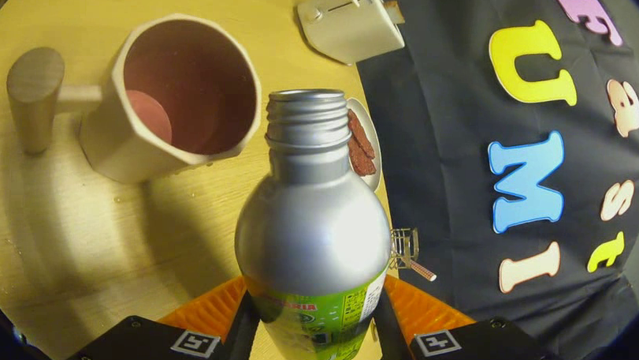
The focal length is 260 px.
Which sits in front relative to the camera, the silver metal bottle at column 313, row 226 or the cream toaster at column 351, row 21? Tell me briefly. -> Should be the silver metal bottle.
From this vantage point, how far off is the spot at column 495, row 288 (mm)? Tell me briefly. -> I'd say 677 millimetres.
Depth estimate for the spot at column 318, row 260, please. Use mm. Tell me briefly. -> It's about 80 millimetres away.
